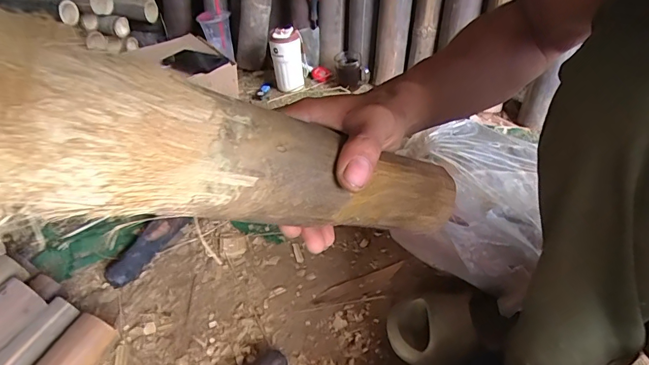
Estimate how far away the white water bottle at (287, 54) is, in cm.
102.1
